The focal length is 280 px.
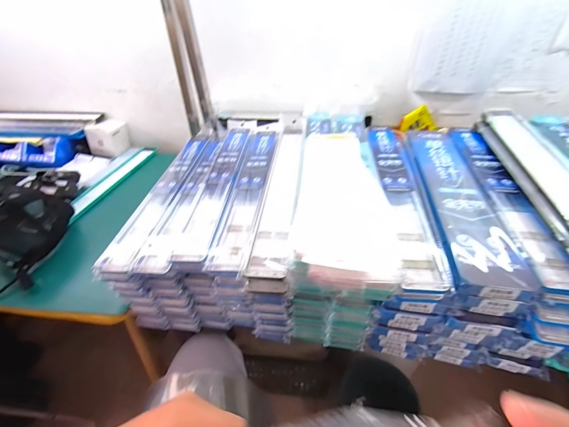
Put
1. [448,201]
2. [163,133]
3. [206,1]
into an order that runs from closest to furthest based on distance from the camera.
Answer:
1. [448,201]
2. [206,1]
3. [163,133]

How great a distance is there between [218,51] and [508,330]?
0.85m

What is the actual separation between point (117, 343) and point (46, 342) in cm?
25.1

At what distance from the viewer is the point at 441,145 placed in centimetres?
59.3

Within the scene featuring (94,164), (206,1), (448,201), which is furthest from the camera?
(94,164)

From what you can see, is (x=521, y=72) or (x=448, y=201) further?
(x=521, y=72)

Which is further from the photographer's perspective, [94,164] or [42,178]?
[94,164]

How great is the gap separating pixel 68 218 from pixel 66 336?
0.74 m

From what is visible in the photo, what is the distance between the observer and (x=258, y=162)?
0.59 meters

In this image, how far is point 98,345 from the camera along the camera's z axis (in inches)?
46.75

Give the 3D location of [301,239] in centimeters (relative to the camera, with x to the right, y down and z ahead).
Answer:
(2.5, 3.7, 39.3)

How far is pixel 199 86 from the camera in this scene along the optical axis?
2.346 ft

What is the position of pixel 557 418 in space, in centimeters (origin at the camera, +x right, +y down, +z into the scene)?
(8.2, 6.2, 8.4)

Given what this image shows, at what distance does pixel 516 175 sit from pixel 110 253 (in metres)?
0.67

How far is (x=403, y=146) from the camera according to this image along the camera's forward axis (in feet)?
2.08

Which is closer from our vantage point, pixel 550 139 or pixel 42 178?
pixel 550 139

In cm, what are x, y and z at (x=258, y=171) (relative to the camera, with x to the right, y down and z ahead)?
(-5.3, -8.5, 56.0)

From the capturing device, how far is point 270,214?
1.455 ft

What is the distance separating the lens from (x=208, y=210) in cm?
47.7

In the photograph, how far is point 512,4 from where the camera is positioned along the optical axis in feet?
2.15

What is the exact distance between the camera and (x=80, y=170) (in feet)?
2.92

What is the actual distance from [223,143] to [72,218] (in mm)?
433

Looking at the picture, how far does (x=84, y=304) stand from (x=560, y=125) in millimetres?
1144
